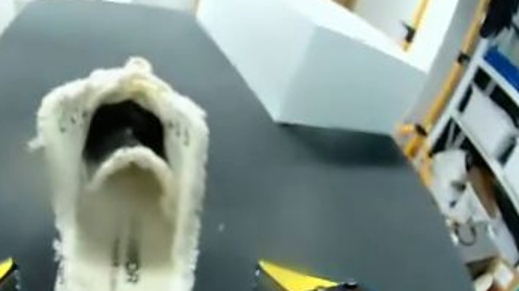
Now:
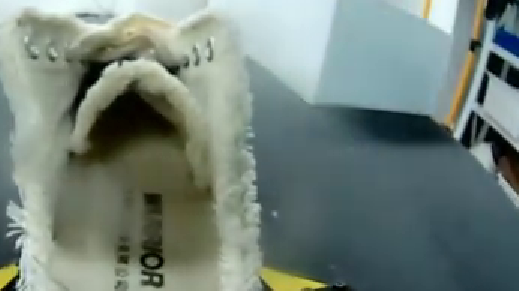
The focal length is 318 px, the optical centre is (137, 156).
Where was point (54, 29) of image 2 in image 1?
[77, 99]
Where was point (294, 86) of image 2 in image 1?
[264, 100]
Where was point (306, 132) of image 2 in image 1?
[265, 150]
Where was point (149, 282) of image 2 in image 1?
[129, 280]
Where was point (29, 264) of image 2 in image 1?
[71, 273]
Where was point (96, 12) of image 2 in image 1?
out of view
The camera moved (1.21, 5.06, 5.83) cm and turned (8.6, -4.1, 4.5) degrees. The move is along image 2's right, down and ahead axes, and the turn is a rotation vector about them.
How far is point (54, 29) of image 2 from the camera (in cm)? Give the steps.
Match in image 1: (77, 99)
Lens distortion: too large to triangulate
Depth ≈ 12.8 cm
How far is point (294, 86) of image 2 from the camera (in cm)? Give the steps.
Match in image 1: (264, 100)
Lens distortion: too large to triangulate
Depth ≈ 33.9 cm
